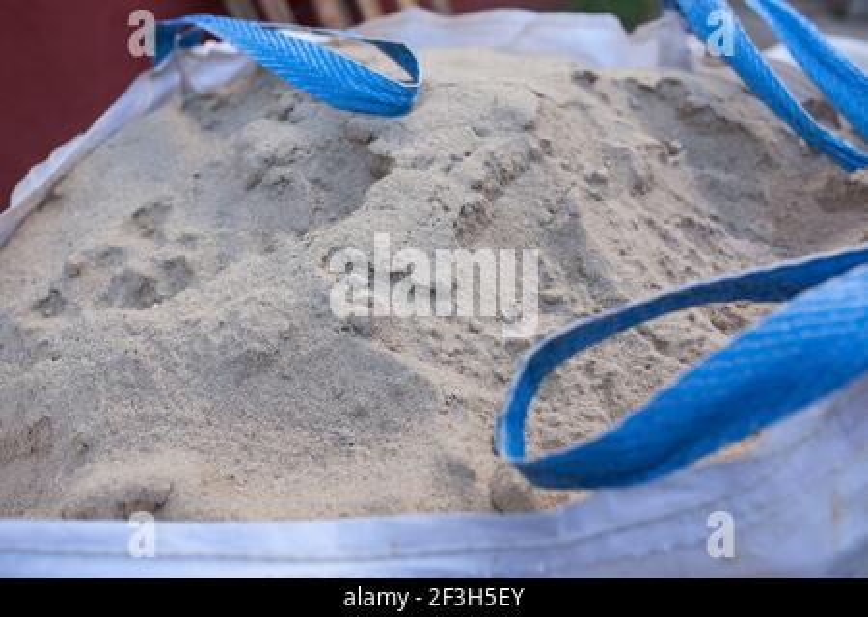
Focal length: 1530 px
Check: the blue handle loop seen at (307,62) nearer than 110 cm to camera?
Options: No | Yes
No
